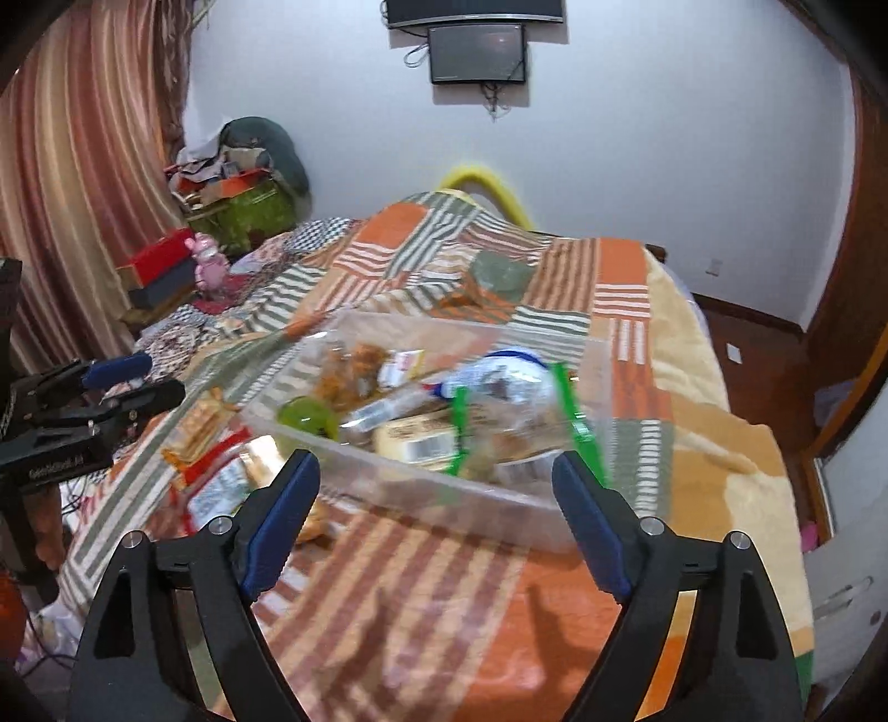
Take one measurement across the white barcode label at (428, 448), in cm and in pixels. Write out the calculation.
Real span ~ 3.6 cm
Edge pixels: (404, 455), (454, 442)
Apparent span = sqrt((454 - 404)**2 + (455 - 442)**2) = 52 px
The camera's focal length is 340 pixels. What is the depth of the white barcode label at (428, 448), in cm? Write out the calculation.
Distance from the camera = focal length * real span / apparent span = 340 * 3.6 / 52 = 23.5 cm
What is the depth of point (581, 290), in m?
0.567
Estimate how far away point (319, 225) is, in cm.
103.1
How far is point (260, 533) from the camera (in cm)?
6.8
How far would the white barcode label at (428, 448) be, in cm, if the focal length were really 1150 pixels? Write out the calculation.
Distance from the camera = focal length * real span / apparent span = 1150 * 3.6 / 52 = 79.6 cm
